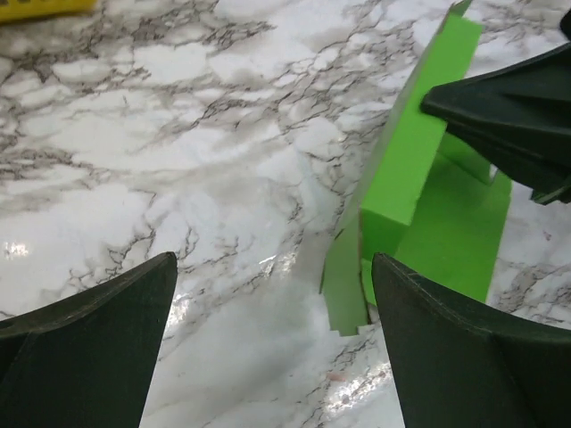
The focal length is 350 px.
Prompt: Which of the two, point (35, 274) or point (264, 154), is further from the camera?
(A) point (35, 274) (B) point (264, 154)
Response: (B) point (264, 154)

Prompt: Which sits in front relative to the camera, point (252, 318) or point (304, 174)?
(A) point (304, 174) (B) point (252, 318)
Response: (B) point (252, 318)

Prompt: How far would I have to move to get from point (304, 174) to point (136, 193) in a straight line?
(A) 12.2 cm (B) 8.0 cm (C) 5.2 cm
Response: (A) 12.2 cm

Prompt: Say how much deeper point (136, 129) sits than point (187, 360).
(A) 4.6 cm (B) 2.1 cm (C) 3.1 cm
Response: (A) 4.6 cm

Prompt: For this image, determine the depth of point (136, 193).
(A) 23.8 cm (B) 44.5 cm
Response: (A) 23.8 cm

